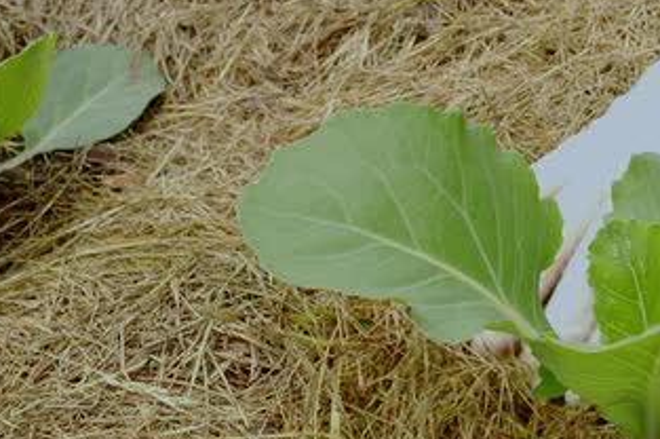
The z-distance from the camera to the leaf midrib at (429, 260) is 66.7 cm.
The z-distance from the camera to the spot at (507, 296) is 68.0 cm.
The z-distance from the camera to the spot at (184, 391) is 75.3 cm.
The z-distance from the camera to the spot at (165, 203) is 84.5 cm.
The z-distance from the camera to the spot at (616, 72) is 88.7 cm.
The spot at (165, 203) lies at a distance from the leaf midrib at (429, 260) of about 22.5 cm.
